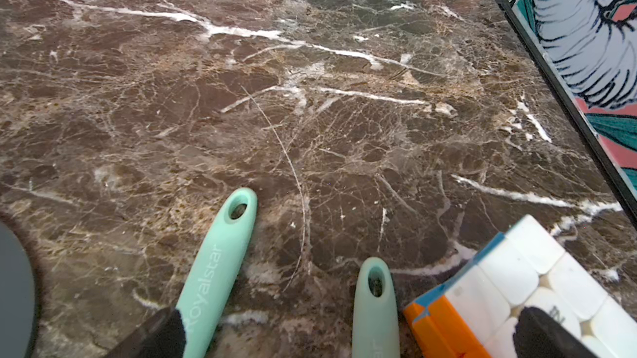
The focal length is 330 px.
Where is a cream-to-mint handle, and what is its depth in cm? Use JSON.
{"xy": [221, 251], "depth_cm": 15.3}
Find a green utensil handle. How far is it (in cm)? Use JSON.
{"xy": [375, 335], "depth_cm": 14.4}
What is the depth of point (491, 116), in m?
0.253
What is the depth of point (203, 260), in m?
0.150
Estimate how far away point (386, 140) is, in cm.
22.3
